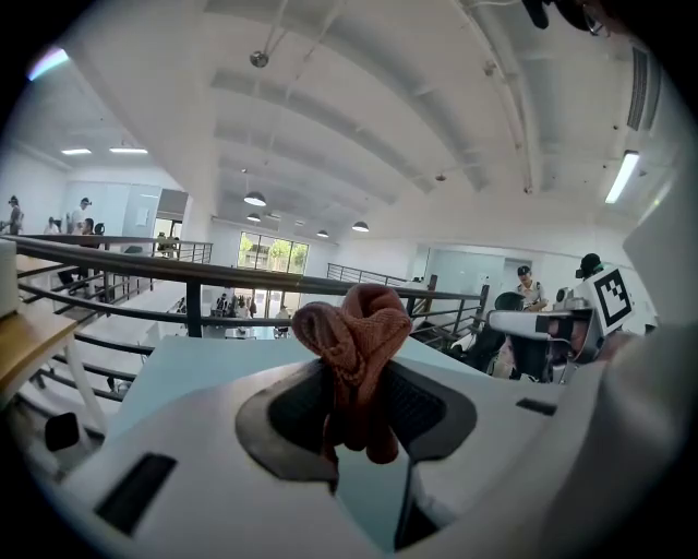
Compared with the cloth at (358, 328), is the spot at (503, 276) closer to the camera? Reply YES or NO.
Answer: NO
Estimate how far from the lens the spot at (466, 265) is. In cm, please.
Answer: Roughly 521.7 centimeters.
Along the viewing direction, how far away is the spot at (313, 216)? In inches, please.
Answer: 263.4 inches from the camera.
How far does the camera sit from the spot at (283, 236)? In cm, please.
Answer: The camera is 645.4 centimeters from the spot at (283, 236).
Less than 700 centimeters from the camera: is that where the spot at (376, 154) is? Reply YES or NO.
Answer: YES
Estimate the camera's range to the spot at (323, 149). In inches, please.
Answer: Depth: 132.0 inches.
